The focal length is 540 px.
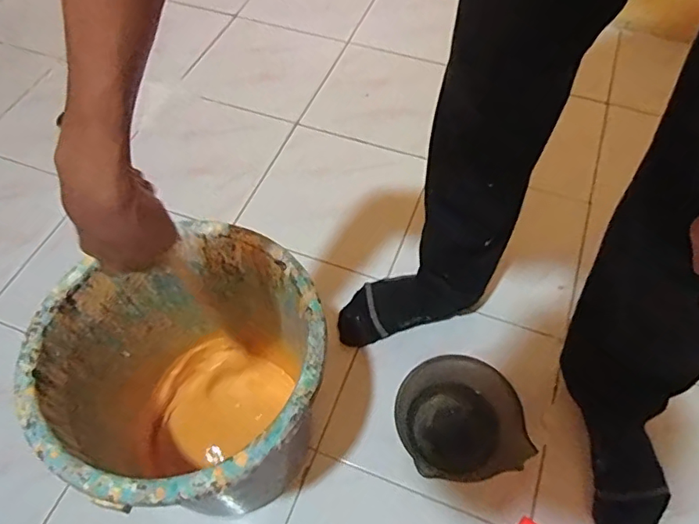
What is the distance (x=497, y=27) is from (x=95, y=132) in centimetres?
37.7

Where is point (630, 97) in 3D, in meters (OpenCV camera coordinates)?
(0.594, -0.349, 1.133)

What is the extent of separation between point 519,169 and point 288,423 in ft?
1.348

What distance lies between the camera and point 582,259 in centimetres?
93.9

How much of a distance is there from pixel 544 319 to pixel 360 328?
30.3 cm

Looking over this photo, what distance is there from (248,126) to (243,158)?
0.315 ft

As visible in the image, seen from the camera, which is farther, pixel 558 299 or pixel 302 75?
pixel 302 75

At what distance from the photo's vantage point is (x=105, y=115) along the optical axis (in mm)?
299

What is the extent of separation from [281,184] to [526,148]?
1.753ft

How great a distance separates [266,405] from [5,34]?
1.122m

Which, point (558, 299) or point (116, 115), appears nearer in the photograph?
point (116, 115)

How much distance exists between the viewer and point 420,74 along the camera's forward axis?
1191mm

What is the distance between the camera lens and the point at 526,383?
2.721ft

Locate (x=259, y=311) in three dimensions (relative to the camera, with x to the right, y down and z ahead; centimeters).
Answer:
(-11.5, 6.3, 68.4)

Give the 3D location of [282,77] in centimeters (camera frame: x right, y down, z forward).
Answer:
(-15.1, -41.5, 120.3)

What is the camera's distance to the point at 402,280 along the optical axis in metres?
0.894

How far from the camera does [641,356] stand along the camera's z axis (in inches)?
25.12

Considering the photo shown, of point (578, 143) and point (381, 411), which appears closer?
point (381, 411)

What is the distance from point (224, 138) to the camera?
1.081 meters

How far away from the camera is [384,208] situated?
1.013m

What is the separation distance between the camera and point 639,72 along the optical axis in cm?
113.7

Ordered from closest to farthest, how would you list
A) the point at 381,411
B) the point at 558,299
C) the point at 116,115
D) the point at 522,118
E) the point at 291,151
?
the point at 116,115 → the point at 522,118 → the point at 381,411 → the point at 558,299 → the point at 291,151

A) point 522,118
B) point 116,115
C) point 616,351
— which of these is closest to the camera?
point 116,115
